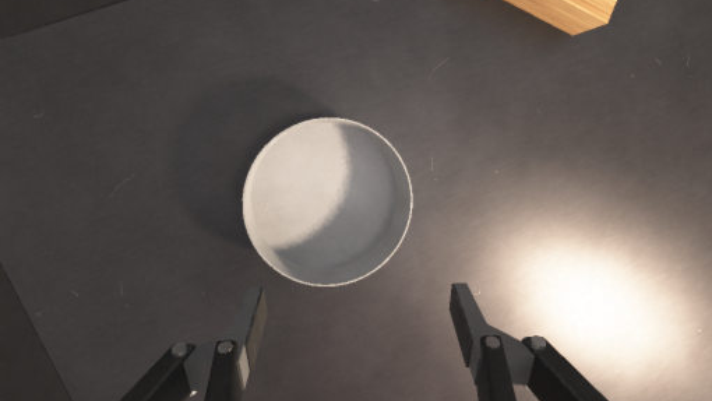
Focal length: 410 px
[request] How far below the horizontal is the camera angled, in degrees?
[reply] 77 deg.
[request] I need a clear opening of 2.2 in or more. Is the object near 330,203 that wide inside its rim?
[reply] Yes.
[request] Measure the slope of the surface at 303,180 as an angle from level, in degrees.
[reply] 0 deg.
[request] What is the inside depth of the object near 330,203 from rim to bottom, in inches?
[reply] 1.1 in.
